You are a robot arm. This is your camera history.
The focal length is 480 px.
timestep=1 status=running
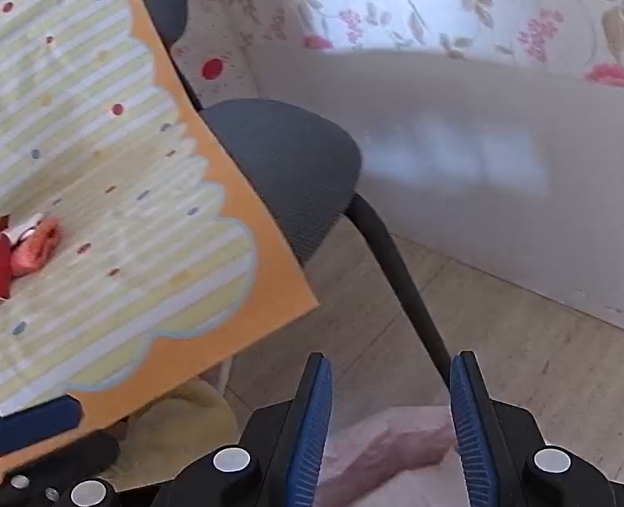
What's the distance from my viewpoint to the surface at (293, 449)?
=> 84mm
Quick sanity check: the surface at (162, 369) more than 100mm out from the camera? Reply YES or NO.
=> YES
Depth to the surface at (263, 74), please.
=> 957mm
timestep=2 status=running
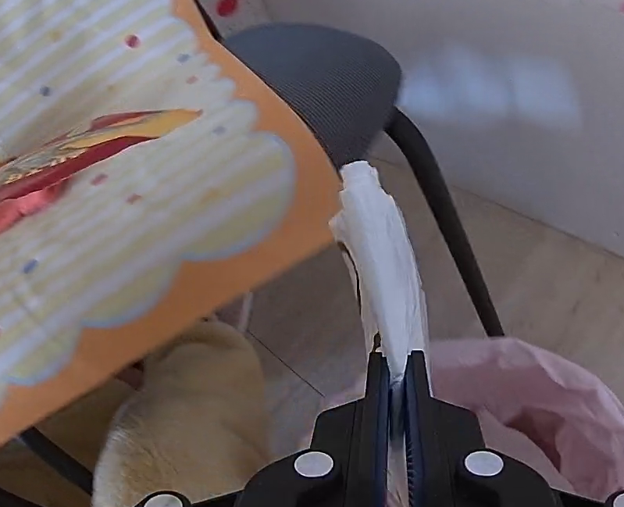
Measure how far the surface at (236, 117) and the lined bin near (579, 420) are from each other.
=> 343mm
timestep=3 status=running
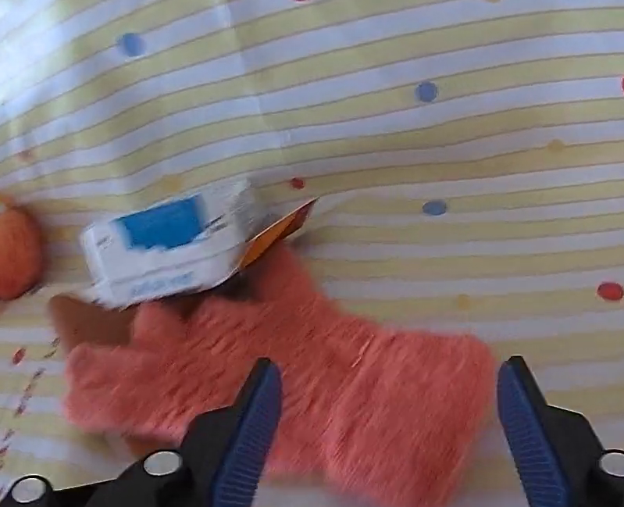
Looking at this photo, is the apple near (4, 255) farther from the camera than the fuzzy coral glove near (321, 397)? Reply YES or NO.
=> YES
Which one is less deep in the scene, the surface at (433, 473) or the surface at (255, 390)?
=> the surface at (255, 390)
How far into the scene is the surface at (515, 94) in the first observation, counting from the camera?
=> 542mm
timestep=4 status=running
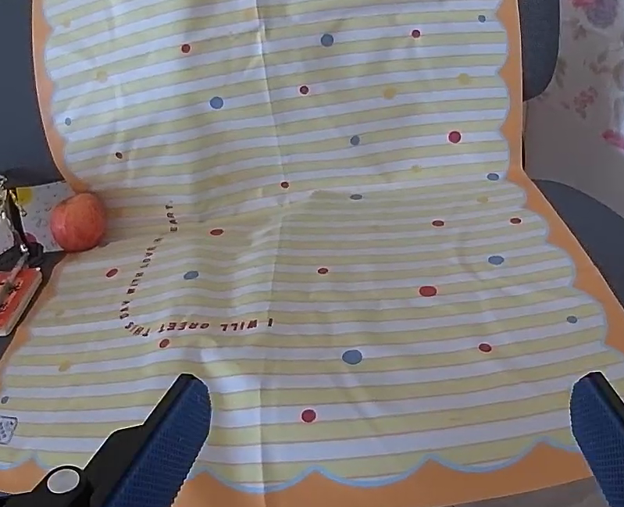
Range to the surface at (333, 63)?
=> 503mm
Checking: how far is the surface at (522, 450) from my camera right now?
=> 279mm
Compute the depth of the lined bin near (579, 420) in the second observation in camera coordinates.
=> 306mm
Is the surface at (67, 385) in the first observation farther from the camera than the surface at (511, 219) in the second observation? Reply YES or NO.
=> NO
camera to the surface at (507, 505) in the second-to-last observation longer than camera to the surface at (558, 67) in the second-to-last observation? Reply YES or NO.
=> NO
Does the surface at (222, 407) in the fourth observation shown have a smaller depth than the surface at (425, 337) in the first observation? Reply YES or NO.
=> YES
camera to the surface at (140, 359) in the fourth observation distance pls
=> 377mm
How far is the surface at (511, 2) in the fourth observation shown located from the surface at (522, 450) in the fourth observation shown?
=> 474mm
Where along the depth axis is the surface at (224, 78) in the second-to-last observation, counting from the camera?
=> 247mm
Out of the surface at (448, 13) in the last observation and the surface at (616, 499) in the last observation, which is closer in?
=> the surface at (616, 499) in the last observation
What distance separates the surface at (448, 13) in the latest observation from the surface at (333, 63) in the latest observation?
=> 144mm
